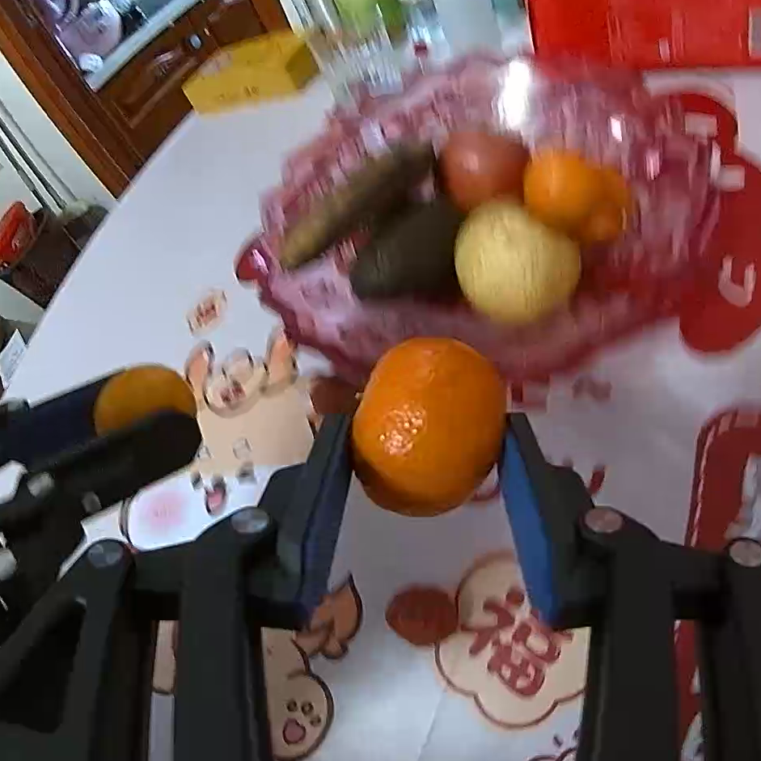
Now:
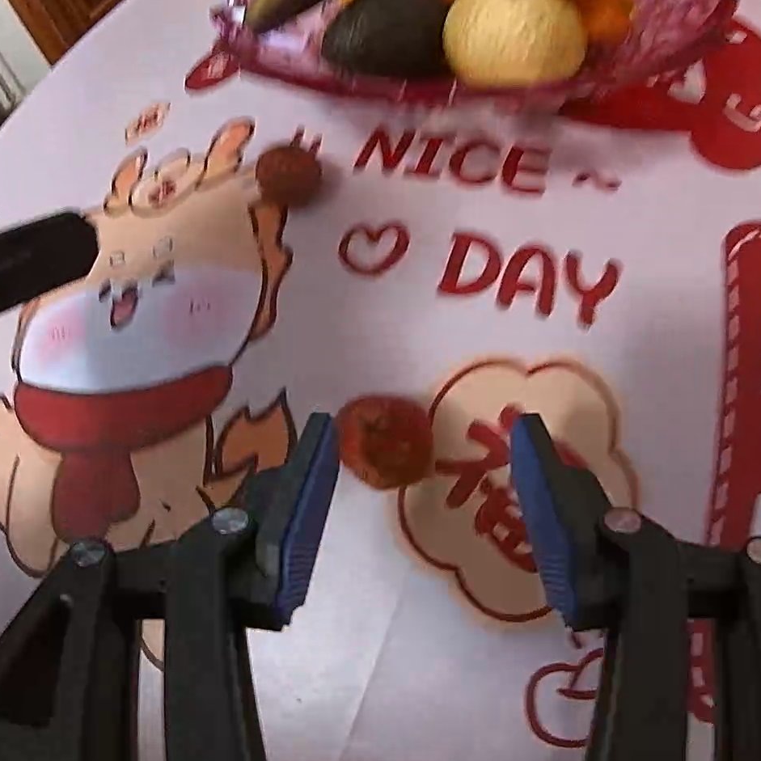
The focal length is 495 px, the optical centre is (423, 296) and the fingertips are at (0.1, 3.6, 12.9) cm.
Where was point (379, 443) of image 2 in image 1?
[419, 617]
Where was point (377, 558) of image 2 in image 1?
[420, 689]
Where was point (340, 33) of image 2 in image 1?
[366, 271]
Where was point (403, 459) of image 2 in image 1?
[437, 624]
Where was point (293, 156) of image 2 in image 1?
[338, 385]
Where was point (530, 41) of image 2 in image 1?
[527, 285]
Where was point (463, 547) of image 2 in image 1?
[480, 680]
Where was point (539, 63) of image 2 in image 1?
[536, 301]
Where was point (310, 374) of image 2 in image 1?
[367, 564]
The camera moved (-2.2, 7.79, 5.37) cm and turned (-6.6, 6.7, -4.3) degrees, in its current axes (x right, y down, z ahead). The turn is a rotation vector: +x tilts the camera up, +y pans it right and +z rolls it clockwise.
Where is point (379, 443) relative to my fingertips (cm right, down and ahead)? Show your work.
In image 1: (419, 617)
Lens distortion: too large to triangulate
Estimated depth ≈ 14.3 cm
Right of the camera ≈ -1.3 cm
Down from the camera ≈ 4.4 cm
Offset = (right, down, depth) - fingertips = (-1.3, 4.4, 14.3) - (0.1, 3.6, 12.9) = (-1.4, 0.8, 1.4) cm
Would closing now pinch that exact spot? maybe
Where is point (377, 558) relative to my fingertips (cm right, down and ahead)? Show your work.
In image 1: (420, 689)
Lens distortion: too large to triangulate
Estimated depth ≈ 14.9 cm
Right of the camera ≈ -1.6 cm
Down from the camera ≈ 8.8 cm
Offset = (right, down, depth) - fingertips = (-1.6, 8.8, 14.9) - (0.1, 3.6, 12.9) = (-1.7, 5.2, 2.0) cm
Would closing now pinch that exact spot? no
